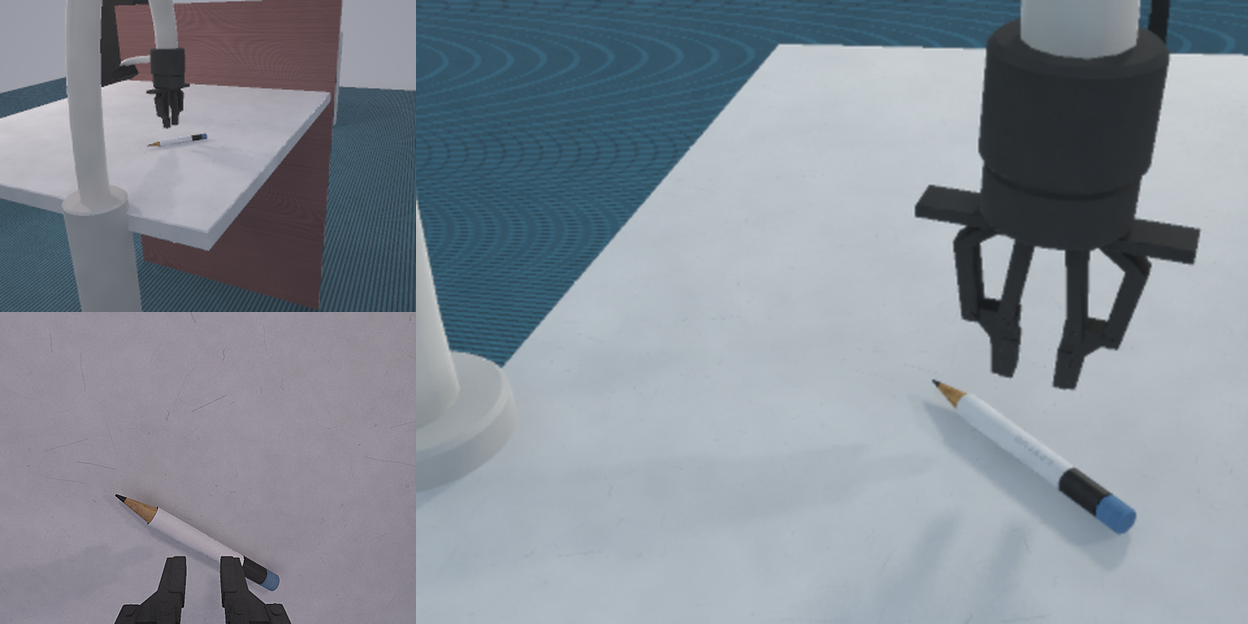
Which is closest to the camera between the point at (313, 417) and the marker at (200, 541)?
Answer: The point at (313, 417)
Which is closest to the camera between the point at (333, 564) and the point at (163, 356)?
Answer: The point at (163, 356)
4.2 inches — is the point at (225, 478) closer than that to the camera?
Answer: Nope
depth of the point at (116, 424)
A rough figure will do.
Answer: Approx. 5 inches
How long would a straight line from the marker at (200, 541) to the point at (333, 564) be? A rough figure will do.
Answer: Approx. 4 inches
Estimate how far from the lens the point at (378, 402) is. A rough figure will do.
Answer: Approx. 5 inches
What's the z-distance of the point at (327, 368) from the camera? A rough figure will do.
Answer: Approx. 4 inches
